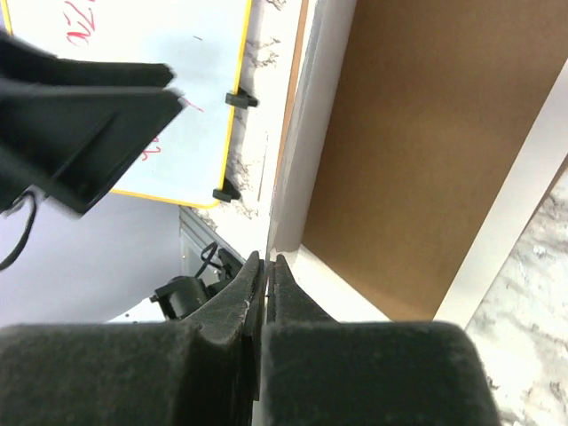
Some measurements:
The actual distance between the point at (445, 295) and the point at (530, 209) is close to 0.101 m.
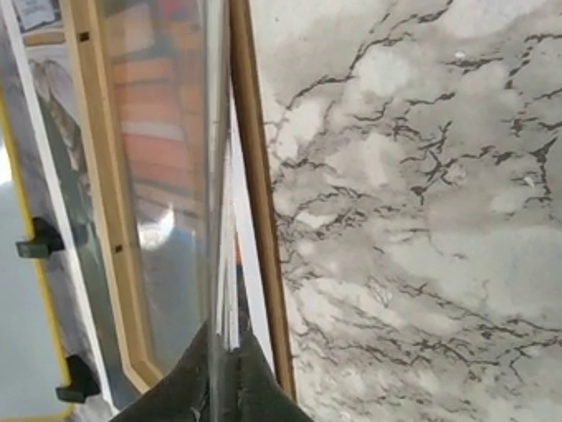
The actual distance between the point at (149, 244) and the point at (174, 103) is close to 0.103 m.
